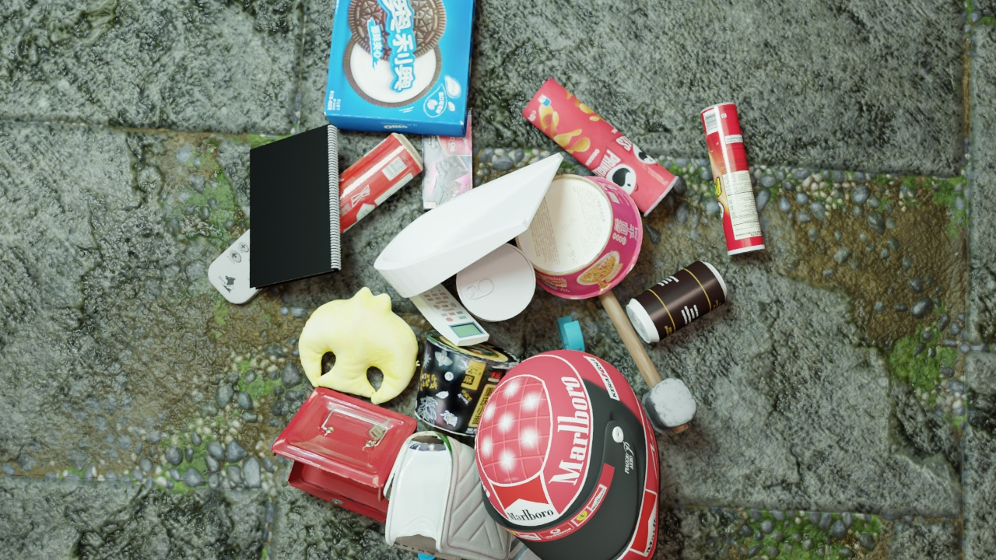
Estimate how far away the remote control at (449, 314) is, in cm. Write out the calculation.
Edge pixels: (425, 291), (474, 344)
Physical size across the line of sight ≈ 9.9 cm
Apparent size = √((474 - 425)² + (344 - 291)²) = 72 px
Focal length ≈ 710 px
Depth = focal length × physical size / apparent size = 710 × 9.9 / 72 = 97.6 cm
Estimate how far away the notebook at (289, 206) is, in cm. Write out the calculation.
Edge pixels: (290, 136), (295, 280)
Physical size across the line of sight ≈ 19.9 cm
Apparent size = √((295 - 290)² + (280 - 136)²) = 144 px
Depth = focal length × physical size / apparent size = 710 × 19.9 / 144 = 98.1 cm
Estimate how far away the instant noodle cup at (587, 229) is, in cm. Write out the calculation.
Edge pixels: (516, 237), (642, 237)
Physical size across the line of sight ≈ 17.1 cm
Apparent size = 642 - 516 = 126 px
Depth = focal length × physical size / apparent size = 710 × 17.1 / 126 = 96.4 cm
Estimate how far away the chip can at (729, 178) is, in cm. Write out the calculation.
Edge pixels: (716, 104), (746, 252)
Physical size across the line of sight ≈ 21.8 cm
Apparent size = √((746 - 716)² + (252 - 104)²) = 151 px
Depth = focal length × physical size / apparent size = 710 × 21.8 / 151 = 102.5 cm
